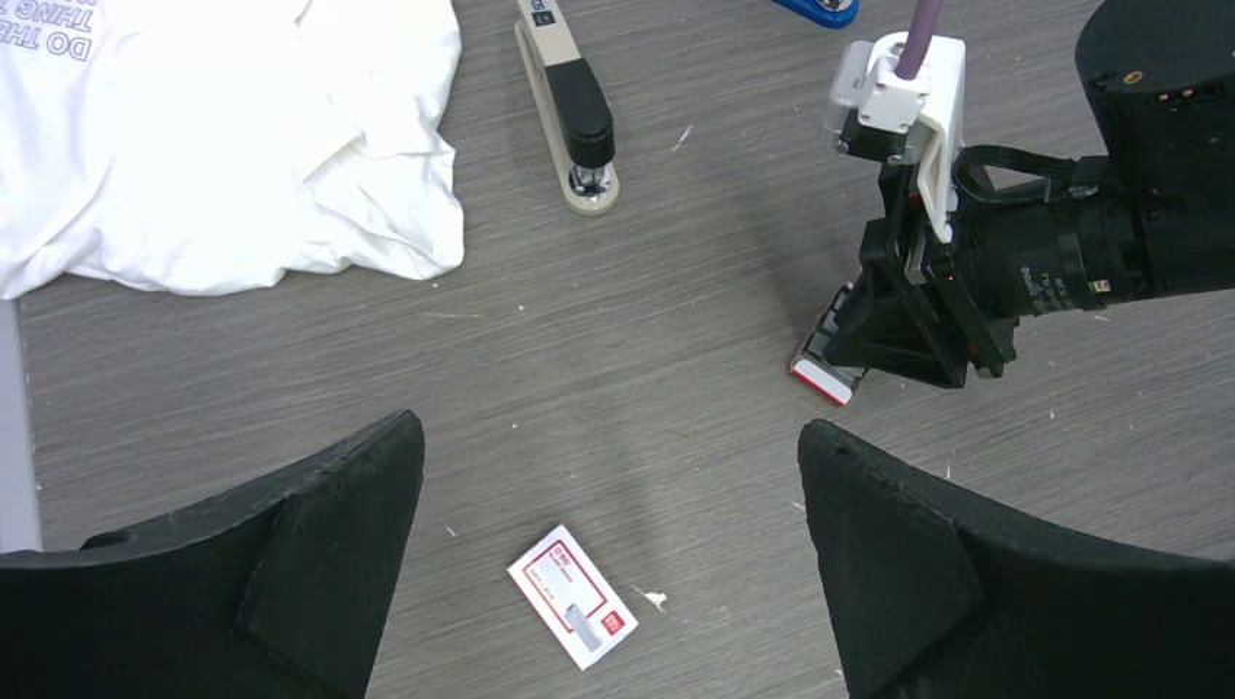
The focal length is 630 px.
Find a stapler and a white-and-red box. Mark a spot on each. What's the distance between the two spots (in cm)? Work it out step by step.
Stapler: pixel (577, 120), depth ≈ 34.6 cm
White-and-red box: pixel (580, 607), depth ≈ 33.8 cm
Gap in the image plane ≈ 26.6 cm
Depth gap = 34.6 − 33.8 = 0.8 cm
Distance = √(gap in the image plane² + depth gap²) = √(26.6² + 0.8²) = 26.6 cm
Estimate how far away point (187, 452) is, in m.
0.36
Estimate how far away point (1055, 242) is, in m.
0.24
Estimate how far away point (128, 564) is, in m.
0.06
